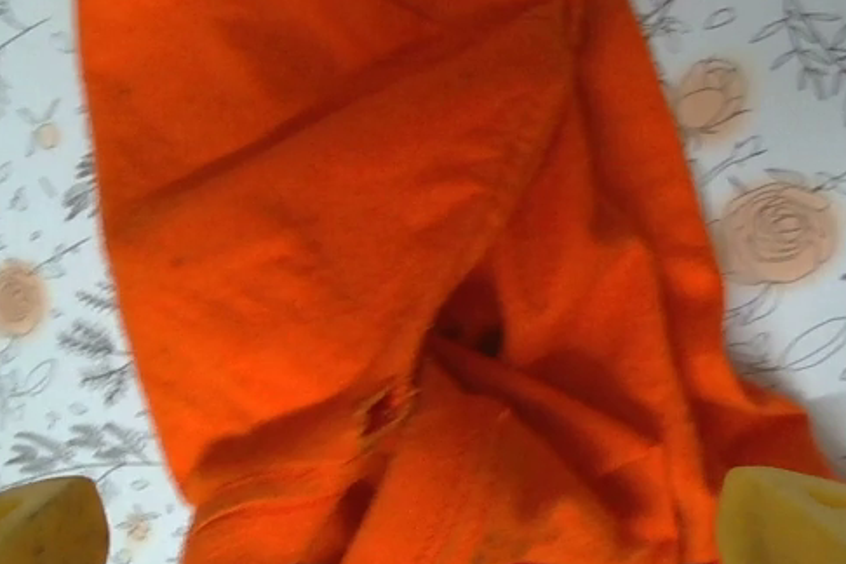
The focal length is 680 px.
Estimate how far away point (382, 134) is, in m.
0.163
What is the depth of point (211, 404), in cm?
17.2
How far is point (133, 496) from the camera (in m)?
0.248
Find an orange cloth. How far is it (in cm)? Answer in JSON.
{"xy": [420, 281], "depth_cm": 15.5}
